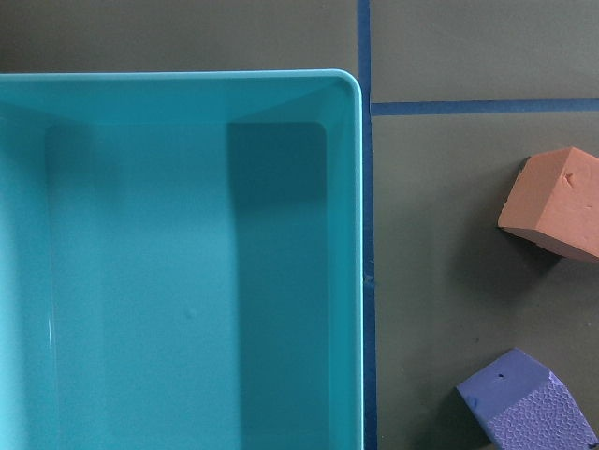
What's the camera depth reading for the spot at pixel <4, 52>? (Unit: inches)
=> About 13.1 in.
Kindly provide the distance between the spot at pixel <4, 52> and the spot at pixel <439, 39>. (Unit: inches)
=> About 13.3 in.
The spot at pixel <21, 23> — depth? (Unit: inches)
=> About 13.1 in.
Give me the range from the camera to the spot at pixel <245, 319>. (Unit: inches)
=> About 13.8 in.
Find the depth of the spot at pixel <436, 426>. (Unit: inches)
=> About 14.2 in.
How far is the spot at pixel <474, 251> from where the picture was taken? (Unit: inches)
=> About 13.9 in.
